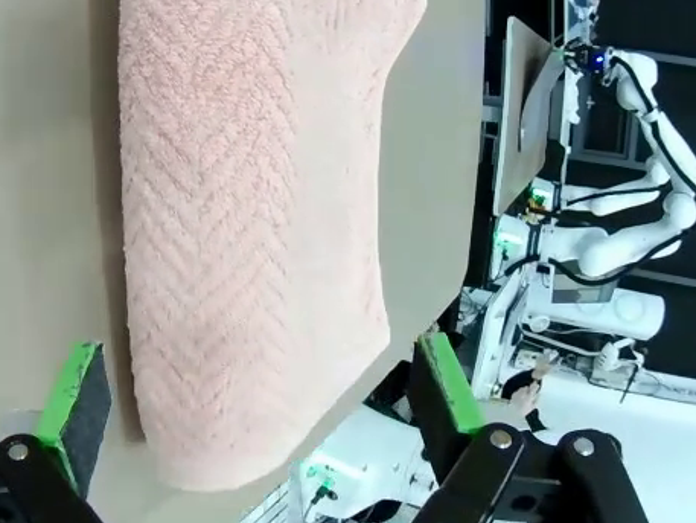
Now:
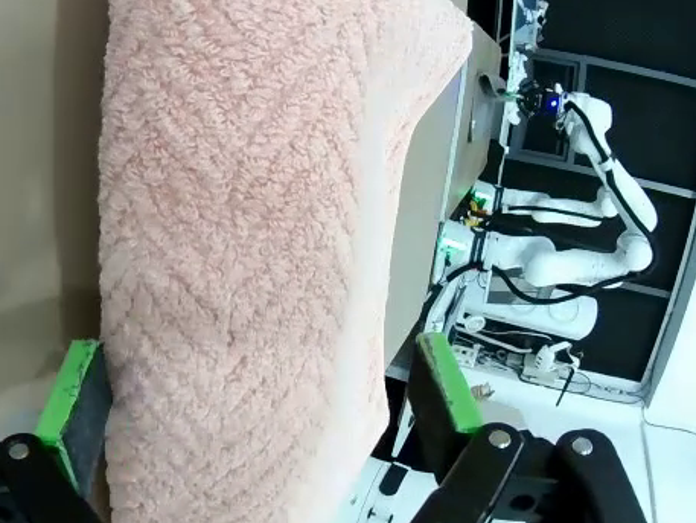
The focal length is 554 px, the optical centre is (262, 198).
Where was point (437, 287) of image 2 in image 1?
[496, 284]
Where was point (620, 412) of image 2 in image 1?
[687, 412]
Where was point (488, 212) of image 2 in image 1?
[547, 209]
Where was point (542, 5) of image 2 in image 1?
[593, 2]
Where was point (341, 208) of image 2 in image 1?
[272, 91]
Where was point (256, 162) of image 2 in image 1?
[208, 59]
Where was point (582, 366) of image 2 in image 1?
[649, 365]
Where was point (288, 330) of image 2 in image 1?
[241, 178]
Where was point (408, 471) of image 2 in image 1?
hidden
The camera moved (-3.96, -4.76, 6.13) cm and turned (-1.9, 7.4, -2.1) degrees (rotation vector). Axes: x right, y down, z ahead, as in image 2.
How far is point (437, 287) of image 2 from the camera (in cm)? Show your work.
Match in image 1: (496, 284)
Lens distortion: too large to triangulate
Depth by eye ≈ 175.8 cm
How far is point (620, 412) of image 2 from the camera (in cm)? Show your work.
Match in image 1: (687, 412)
Lens distortion: too large to triangulate
Depth by eye ≈ 371.3 cm
